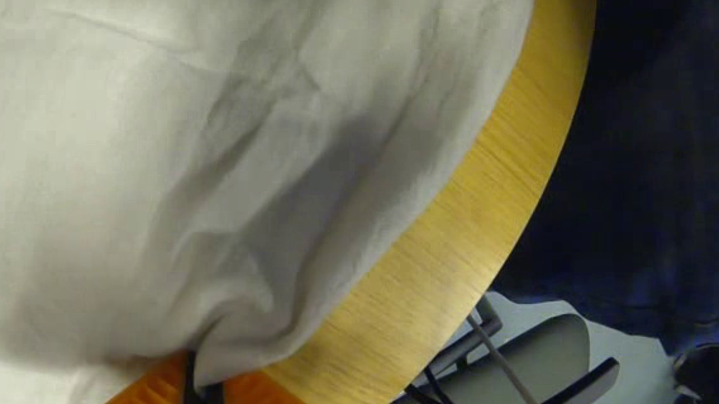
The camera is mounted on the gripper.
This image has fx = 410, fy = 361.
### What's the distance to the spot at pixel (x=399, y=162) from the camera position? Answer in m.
0.149 m

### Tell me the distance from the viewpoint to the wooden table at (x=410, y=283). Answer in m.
0.168 m

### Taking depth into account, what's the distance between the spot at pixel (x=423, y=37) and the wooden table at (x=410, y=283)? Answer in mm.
112 mm

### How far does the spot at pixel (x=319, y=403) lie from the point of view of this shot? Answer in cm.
15.9 cm

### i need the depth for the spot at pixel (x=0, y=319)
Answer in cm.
10.2 cm

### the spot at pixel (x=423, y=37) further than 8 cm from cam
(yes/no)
yes

